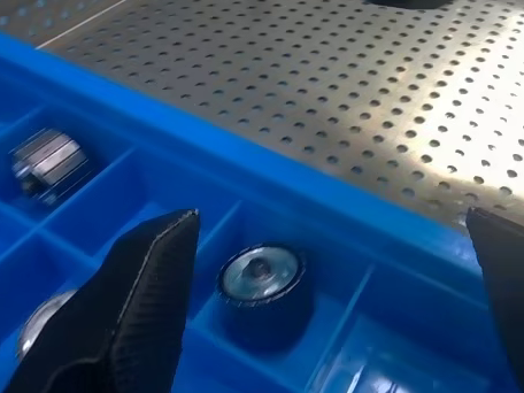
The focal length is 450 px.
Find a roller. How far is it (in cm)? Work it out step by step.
Position in the image: (260, 284)
Edges: (261, 244), (271, 351)
Size in the image = √((271 − 261)² + (351 − 244)²) = 107 px
Real size ≈ 4.0 cm
Distance from the camera = focal length × real size / size in the image = 450 × 4.0 / 107 = 16.8 cm
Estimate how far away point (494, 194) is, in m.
0.240
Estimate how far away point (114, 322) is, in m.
0.063
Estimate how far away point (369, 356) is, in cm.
16.8
